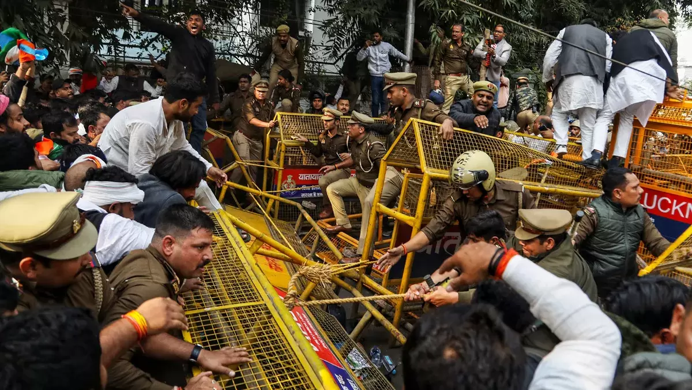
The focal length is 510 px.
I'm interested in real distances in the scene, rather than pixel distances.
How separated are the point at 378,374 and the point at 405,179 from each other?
75.4 inches

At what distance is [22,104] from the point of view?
584 cm

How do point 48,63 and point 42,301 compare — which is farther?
point 48,63

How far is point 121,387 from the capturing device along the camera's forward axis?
204 cm

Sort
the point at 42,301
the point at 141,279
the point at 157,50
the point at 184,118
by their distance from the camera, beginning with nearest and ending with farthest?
1. the point at 42,301
2. the point at 141,279
3. the point at 184,118
4. the point at 157,50

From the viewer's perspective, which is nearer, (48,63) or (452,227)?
(452,227)

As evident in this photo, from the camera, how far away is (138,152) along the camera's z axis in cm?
396

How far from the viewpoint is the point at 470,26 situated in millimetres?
11984

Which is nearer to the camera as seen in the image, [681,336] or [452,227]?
[681,336]

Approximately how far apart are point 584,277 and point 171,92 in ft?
10.8

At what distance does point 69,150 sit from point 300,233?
4.00 meters

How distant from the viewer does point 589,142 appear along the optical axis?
5.63m

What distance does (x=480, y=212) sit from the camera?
4.28 metres

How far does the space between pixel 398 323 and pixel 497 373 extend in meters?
3.42

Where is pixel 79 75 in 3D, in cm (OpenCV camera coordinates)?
(-519, -231, 991)

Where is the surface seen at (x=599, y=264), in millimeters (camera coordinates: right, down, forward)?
(2077, 572, 4176)

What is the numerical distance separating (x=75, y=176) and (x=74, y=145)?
1.14 m

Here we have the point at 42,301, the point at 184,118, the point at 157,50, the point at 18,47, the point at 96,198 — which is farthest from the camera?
the point at 157,50

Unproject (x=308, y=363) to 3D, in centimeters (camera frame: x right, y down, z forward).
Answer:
(-17, 77, 232)

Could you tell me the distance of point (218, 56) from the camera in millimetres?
11828

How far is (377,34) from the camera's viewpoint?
11.3 m

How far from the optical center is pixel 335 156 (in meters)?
7.78

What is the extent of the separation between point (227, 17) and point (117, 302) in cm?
1087
